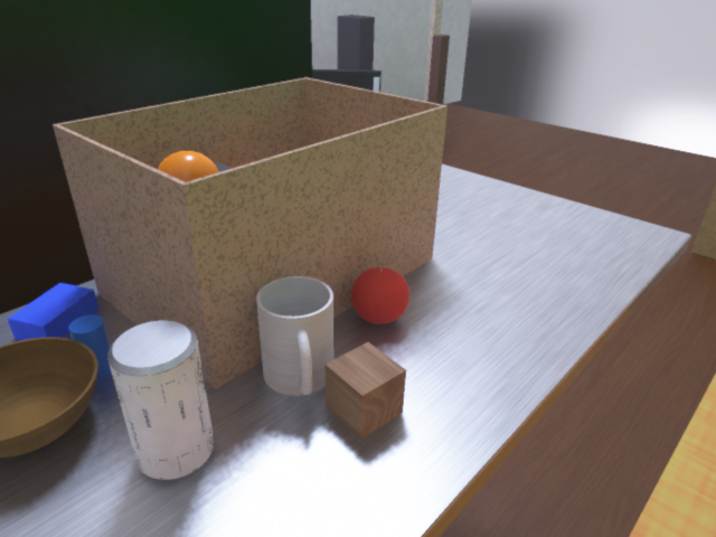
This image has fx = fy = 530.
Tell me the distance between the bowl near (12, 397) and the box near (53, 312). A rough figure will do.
12 centimetres
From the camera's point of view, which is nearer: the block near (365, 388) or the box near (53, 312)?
The block
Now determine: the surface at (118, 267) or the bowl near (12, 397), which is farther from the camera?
The surface at (118, 267)
